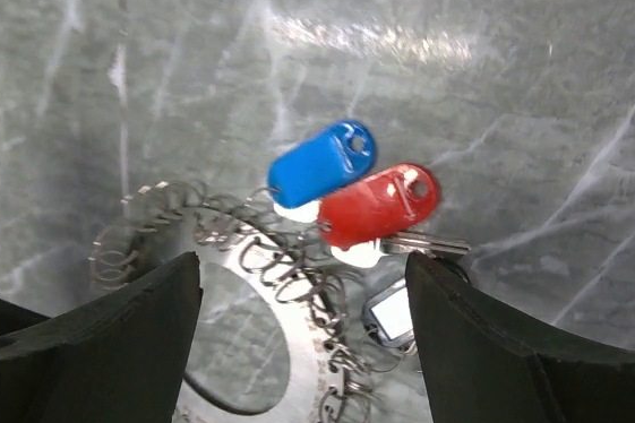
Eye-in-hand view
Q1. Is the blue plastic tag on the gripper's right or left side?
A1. Right

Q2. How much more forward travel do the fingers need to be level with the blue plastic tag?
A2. About 0.036m

